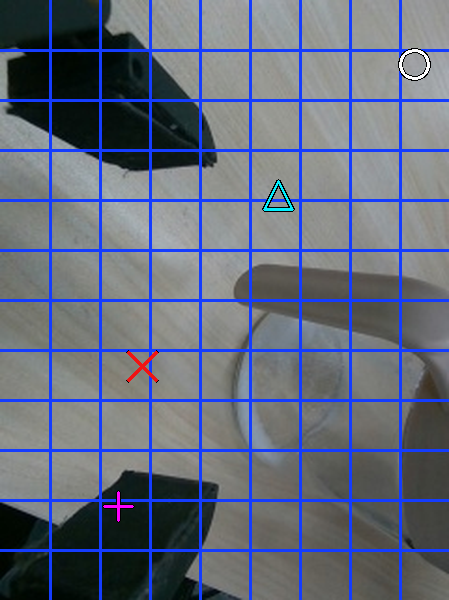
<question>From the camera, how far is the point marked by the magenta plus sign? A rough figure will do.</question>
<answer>8cm</answer>
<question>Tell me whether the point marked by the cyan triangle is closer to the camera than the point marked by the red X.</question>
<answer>no</answer>
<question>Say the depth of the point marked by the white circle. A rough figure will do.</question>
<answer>23cm</answer>
